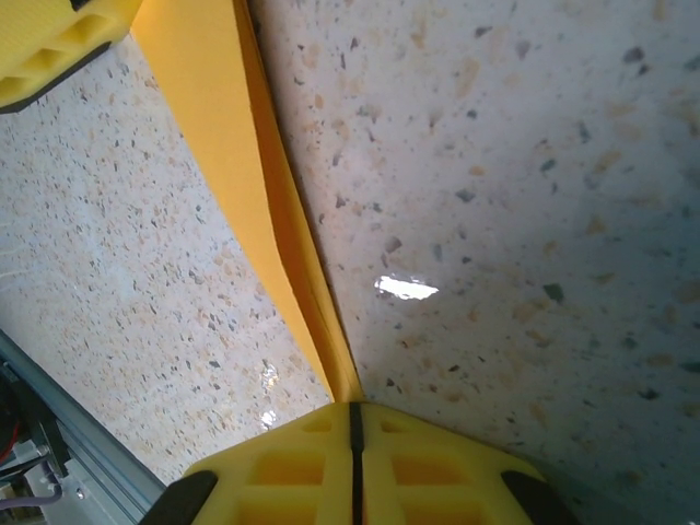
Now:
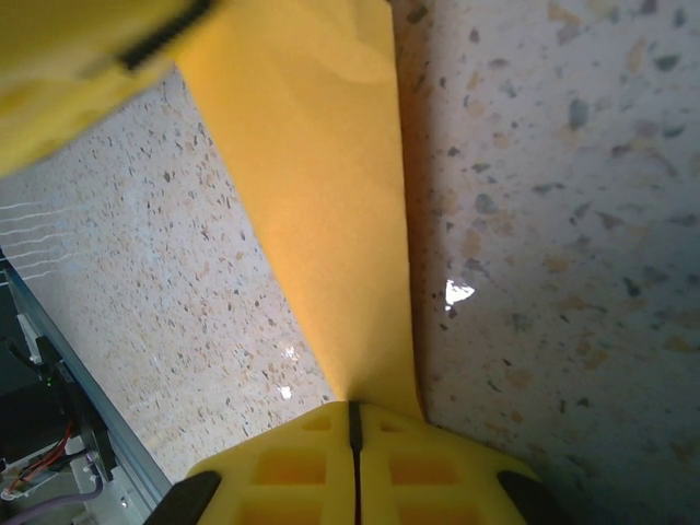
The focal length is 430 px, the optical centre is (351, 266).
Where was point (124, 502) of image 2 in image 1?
[80, 493]
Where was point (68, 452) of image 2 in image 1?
[18, 458]
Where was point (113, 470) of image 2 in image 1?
[66, 464]
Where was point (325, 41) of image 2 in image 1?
out of view
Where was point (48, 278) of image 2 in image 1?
out of view
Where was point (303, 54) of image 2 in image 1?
out of view
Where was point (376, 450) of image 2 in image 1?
on the gripper
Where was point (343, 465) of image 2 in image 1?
on the gripper
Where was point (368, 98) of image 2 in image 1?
out of view
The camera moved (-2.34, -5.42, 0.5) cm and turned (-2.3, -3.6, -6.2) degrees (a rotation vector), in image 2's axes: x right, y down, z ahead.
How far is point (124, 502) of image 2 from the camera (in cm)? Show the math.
Same point in image 1: (80, 493)
Lens distortion: small
Corrected for the turn = (80, 493) rotated by (2.3, 3.6, 6.2) degrees = (100, 436)
Disparity in y = 436 - 502 = -66 px
Pixels from centre = 436 - 266 = 170 px
Depth = (focal length × move down - pixels from centre × move ahead) / disparity = (430 × (-5.42) - 170 × 0.5) / (-66) = (-2330.6 - 85) / (-66) = -2415.6 / (-66) = 36.6 cm
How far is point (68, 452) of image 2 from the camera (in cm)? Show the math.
Same point in image 1: (18, 458)
Lens distortion: small
Corrected for the turn = (18, 458) rotated by (2.3, 3.6, 6.2) degrees = (47, 396)
Disparity in y = 396 - 452 = -56 px
Pixels from centre = 396 - 266 = 130 px
Depth = (focal length × move down - pixels from centre × move ahead) / disparity = (430 × (-5.42) - 130 × 0.5) / (-56) = (-2330.6 - 65) / (-56) = -2395.6 / (-56) = 42.8 cm
